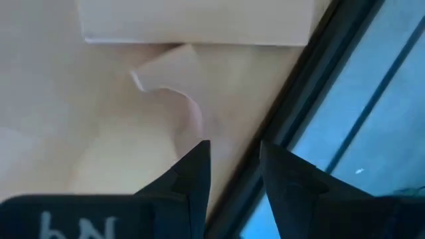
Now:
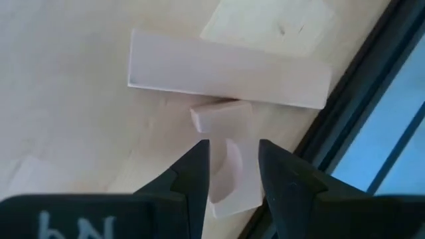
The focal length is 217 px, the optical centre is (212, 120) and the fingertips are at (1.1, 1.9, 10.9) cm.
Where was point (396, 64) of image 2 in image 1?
[378, 0]
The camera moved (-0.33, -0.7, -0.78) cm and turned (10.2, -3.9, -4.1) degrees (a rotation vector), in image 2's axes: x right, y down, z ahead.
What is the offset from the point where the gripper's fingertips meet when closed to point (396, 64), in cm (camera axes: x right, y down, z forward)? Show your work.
Same point in image 1: (378, 0)
Lens distortion: too large to triangulate
Depth ≈ 14.6 cm
Right of the camera ≈ 12.6 cm
Down from the camera ≈ -3.8 cm
From the fingertips = (right, down, depth) − fingertips = (12.6, -3.8, 14.6) − (1.1, 1.9, 10.9) = (11.5, -5.7, 3.7) cm
Would closing now pinch that exact spot? no
